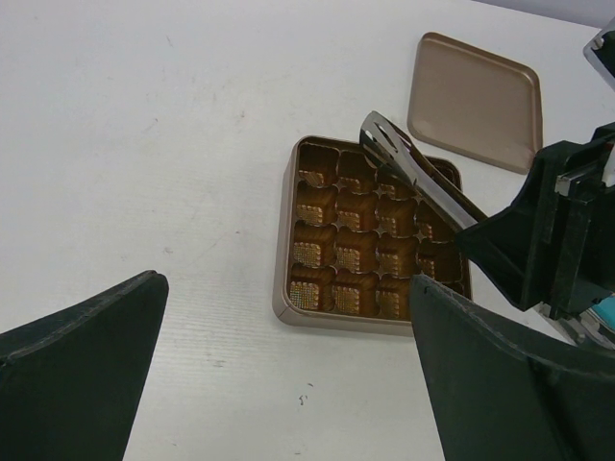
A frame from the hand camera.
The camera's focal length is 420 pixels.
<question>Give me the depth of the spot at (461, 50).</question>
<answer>Approximately 602 millimeters.</answer>
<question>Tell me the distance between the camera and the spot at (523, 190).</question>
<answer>Approximately 227 millimeters.</answer>
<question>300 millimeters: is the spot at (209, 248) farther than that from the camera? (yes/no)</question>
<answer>Yes.</answer>
